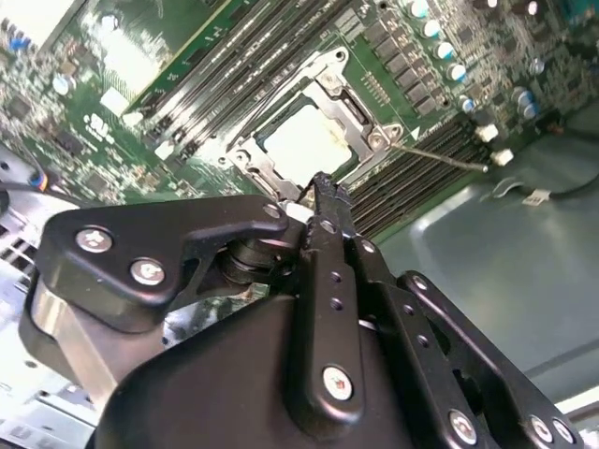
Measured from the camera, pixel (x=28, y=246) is 271 mm away.
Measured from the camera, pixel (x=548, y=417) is 82 mm away.
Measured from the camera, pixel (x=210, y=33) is 178 mm away.
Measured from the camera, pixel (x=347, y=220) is 140 mm away.
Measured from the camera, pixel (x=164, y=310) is 69 mm away.
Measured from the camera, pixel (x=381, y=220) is 258 mm away.
